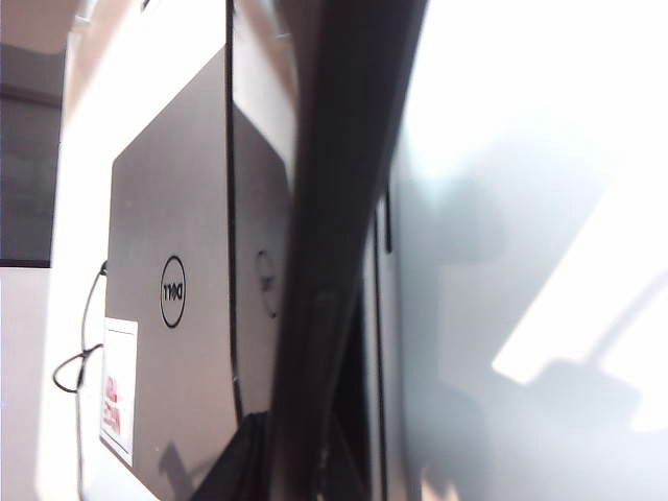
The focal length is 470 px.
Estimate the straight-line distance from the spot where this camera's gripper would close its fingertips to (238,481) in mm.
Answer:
20

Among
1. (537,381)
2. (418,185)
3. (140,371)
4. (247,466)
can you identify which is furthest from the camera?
(140,371)

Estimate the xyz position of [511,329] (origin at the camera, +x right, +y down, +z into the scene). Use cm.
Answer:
(3.9, 1.8, 10.9)

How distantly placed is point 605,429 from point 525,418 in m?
0.02

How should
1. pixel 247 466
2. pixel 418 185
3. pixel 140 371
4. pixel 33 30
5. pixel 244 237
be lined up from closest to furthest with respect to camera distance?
1. pixel 247 466
2. pixel 418 185
3. pixel 244 237
4. pixel 140 371
5. pixel 33 30

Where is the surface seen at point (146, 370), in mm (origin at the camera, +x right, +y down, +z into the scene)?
(-91, 57, 224)

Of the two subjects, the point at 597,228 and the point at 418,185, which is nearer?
the point at 597,228

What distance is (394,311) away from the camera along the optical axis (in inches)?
5.38

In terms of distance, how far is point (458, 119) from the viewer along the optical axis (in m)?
0.12

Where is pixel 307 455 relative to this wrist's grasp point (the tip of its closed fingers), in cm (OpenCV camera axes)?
(0.3, 0.2, -0.5)

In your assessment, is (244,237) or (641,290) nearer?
(641,290)

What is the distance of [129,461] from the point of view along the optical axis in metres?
0.24

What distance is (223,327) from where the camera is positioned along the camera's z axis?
0.16 metres

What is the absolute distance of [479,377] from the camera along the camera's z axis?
11.5 cm

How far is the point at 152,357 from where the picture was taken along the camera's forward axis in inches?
8.60

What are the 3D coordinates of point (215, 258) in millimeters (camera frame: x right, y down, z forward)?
(-45, 3, 170)

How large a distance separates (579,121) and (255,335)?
105mm

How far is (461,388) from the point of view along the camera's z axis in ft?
0.39

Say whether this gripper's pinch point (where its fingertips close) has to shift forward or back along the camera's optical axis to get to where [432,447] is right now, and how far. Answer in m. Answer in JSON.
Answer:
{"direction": "forward", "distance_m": 0.031}

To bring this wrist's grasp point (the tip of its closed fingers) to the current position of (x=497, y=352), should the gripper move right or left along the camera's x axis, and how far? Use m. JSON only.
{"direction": "right", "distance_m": 0.046}

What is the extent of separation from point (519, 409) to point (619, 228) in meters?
0.04

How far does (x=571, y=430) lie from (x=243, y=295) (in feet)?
0.33

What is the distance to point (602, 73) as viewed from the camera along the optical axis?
3.72 inches

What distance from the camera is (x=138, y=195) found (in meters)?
0.24

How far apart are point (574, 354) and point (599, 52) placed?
6.2 cm

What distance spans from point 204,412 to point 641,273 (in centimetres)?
14.6

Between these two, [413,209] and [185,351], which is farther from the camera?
[185,351]
